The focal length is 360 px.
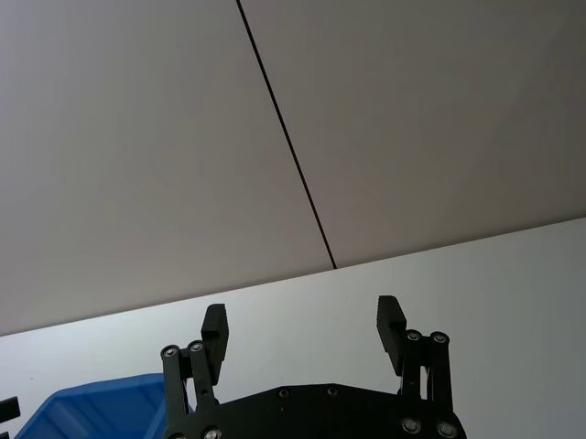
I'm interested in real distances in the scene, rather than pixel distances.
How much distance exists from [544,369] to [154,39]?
558 millimetres

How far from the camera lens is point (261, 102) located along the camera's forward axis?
0.475m

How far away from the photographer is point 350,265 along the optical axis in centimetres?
57.1

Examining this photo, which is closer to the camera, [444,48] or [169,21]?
[444,48]

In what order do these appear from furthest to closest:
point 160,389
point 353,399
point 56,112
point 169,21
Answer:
1. point 56,112
2. point 169,21
3. point 160,389
4. point 353,399

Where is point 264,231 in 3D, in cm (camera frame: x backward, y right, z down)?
(-56.8, -4.2, 1.9)

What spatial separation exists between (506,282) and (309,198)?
0.894ft

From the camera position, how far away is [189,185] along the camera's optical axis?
0.551 m

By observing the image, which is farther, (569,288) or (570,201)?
(570,201)

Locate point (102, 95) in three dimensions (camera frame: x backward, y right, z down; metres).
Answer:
(-0.505, -0.266, -0.176)

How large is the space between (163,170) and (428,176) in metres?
0.384

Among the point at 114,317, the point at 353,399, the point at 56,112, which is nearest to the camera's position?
the point at 353,399

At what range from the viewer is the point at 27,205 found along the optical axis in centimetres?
61.7

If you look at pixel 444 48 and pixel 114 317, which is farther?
pixel 114 317

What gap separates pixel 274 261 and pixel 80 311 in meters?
0.433

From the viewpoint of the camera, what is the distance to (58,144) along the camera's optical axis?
0.552 metres

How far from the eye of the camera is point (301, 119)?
476 millimetres

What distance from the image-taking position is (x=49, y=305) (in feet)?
2.385

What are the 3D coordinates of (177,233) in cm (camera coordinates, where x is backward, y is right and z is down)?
(-59.8, -18.8, 2.3)

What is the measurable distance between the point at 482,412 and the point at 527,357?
74 millimetres

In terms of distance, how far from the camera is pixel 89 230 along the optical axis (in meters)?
0.623

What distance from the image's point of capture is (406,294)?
0.463 metres

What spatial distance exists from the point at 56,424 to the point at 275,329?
10.56 inches
